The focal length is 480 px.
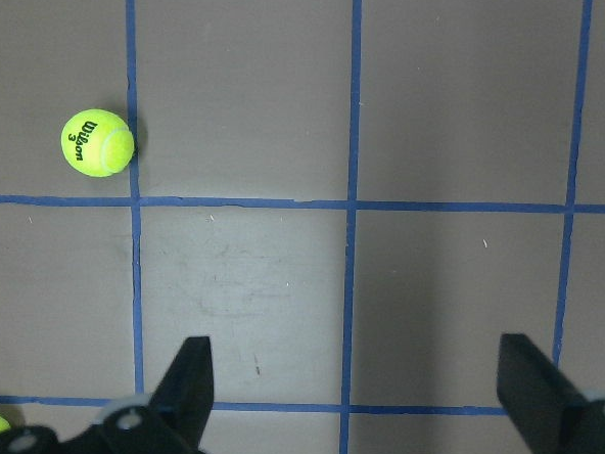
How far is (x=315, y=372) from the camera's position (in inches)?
21.65

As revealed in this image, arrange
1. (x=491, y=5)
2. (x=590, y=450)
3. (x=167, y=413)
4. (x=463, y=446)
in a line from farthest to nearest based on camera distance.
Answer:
1. (x=463, y=446)
2. (x=491, y=5)
3. (x=167, y=413)
4. (x=590, y=450)

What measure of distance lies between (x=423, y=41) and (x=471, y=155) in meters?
0.132

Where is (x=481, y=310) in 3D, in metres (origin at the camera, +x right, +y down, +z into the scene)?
(0.203, 0.094, 0.533)

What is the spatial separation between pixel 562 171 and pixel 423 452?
1.175 ft

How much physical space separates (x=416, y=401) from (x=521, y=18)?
0.435 metres

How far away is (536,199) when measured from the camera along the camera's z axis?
515 mm

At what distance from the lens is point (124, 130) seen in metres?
0.488

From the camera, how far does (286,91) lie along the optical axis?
0.512 m

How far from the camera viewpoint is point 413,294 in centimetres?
53.4

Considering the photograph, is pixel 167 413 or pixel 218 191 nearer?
pixel 167 413

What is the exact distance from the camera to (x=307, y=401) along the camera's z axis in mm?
555

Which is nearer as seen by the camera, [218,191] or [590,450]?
[590,450]

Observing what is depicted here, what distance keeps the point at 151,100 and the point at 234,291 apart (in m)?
0.227

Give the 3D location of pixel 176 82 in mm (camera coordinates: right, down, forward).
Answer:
(-135, -154, 516)

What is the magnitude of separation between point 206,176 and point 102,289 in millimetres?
176

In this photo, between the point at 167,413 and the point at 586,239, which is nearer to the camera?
the point at 167,413

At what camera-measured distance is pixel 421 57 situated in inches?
19.77

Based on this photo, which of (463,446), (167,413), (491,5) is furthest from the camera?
(463,446)

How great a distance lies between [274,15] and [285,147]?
13.7 cm

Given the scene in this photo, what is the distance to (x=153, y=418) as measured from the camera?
0.102 metres

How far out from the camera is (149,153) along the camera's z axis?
1.729ft

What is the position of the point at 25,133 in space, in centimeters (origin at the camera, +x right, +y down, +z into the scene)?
(-30.1, -10.2, 53.0)
